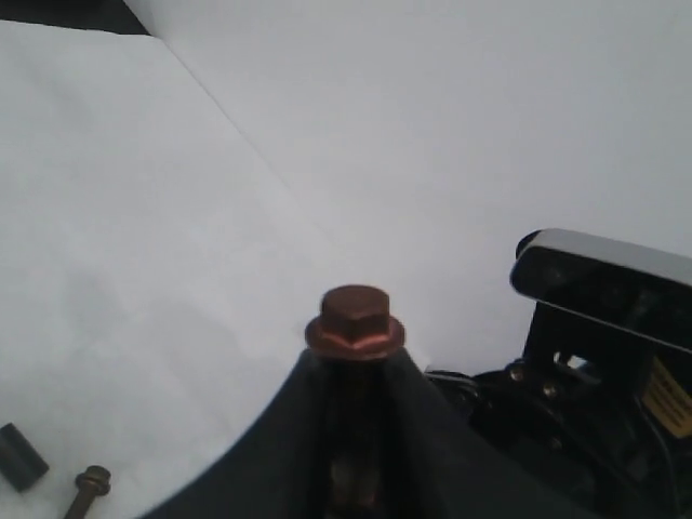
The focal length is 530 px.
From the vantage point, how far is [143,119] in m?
0.57

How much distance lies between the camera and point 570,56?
0.53 meters

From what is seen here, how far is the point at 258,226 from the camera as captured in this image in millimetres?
625

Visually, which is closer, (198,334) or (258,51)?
(198,334)

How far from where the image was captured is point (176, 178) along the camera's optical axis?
1.827 feet

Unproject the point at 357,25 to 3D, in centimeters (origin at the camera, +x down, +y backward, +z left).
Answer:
(-23.8, -60.6, -1.2)

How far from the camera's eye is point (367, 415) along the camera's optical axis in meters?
0.10

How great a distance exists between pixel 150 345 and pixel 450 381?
0.29 metres

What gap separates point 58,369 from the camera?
0.34 metres

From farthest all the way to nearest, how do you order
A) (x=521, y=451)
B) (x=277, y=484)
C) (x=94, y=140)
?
1. (x=94, y=140)
2. (x=521, y=451)
3. (x=277, y=484)

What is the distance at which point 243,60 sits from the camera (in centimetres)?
67.2

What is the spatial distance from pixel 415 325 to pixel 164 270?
0.34m

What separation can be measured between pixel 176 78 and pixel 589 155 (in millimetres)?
497

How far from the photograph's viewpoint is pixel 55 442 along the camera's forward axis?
1.025 feet

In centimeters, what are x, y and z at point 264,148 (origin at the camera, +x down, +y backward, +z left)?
(-11.5, -69.8, 10.8)

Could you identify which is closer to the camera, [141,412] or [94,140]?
[141,412]

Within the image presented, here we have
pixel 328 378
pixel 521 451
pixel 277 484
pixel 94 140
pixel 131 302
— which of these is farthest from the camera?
pixel 94 140

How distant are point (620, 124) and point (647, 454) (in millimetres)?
428

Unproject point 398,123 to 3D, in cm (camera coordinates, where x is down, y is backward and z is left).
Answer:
(-13.1, -61.9, -6.0)

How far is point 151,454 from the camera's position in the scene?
1.163 feet

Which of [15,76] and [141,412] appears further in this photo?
[15,76]

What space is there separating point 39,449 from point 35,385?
3.9 centimetres

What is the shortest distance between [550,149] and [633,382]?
0.41 metres
